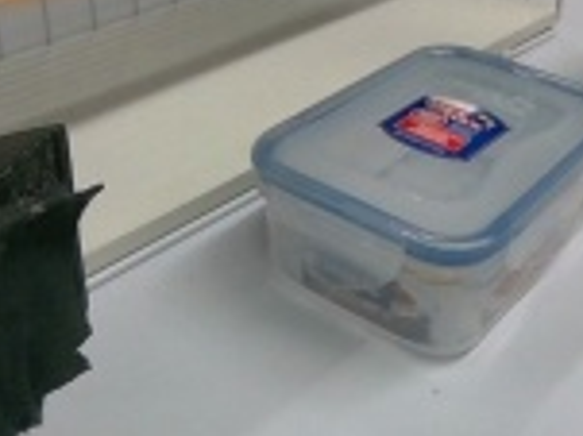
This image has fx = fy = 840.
Out of the spot at (90, 140) and the spot at (1, 48), the one further from the camera is the spot at (1, 48).
The distance from the spot at (527, 198) to the spot at (360, 279) is 5.7 centimeters.
The spot at (480, 221) has a depth from the camera of 24.3 centimeters.
The distance of the spot at (1, 48) from the spot at (476, 264) is about 29.6 centimeters.
